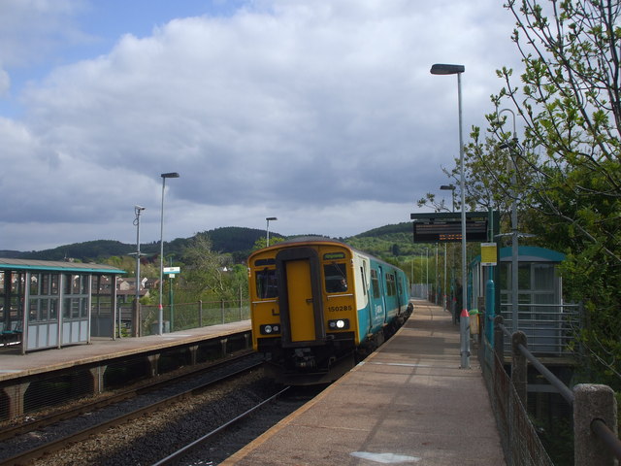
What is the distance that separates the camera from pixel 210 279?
46.2 m

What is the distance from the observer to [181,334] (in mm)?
22953

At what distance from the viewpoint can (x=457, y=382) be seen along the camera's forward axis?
38.9 ft

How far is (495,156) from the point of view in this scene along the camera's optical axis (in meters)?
22.9

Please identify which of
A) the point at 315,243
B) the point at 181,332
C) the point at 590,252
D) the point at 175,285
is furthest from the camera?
the point at 175,285

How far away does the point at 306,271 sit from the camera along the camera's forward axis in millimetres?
13320

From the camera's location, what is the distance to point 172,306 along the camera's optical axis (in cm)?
2514

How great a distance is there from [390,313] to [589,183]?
14201mm

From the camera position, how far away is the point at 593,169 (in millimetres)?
5625

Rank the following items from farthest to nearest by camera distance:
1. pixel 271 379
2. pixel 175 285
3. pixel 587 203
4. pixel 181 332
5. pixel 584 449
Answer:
1. pixel 175 285
2. pixel 181 332
3. pixel 271 379
4. pixel 587 203
5. pixel 584 449

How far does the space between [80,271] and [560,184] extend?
14302 mm

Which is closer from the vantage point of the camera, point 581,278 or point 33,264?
point 581,278

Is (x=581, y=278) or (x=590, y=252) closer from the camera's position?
(x=590, y=252)

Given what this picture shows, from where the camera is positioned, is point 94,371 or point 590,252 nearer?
point 590,252

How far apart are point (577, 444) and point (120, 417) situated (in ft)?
31.6

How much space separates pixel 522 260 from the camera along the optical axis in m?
14.9

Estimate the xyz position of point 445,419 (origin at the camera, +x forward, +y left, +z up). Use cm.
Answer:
(848, -183, -252)

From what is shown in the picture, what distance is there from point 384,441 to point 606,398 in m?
5.14

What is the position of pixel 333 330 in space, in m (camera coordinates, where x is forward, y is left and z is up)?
(13.27, -0.48, -2.06)

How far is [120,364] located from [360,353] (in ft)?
20.7

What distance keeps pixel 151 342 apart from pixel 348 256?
8401 millimetres

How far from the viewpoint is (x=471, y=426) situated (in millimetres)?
8062

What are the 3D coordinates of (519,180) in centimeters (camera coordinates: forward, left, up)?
(703, -234, 59)
